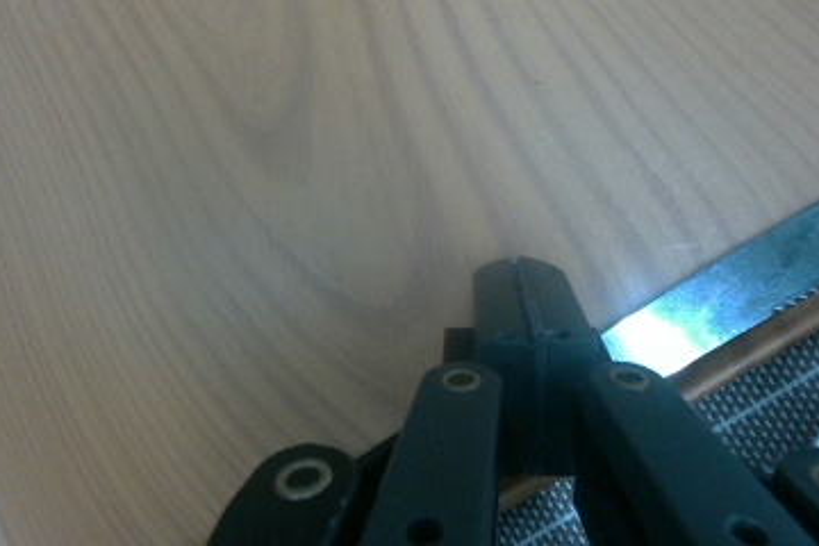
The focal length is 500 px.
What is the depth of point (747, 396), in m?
0.104
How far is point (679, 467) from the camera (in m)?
0.053
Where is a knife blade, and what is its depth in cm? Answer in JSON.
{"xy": [786, 244], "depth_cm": 10.6}
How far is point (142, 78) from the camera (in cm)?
13.0
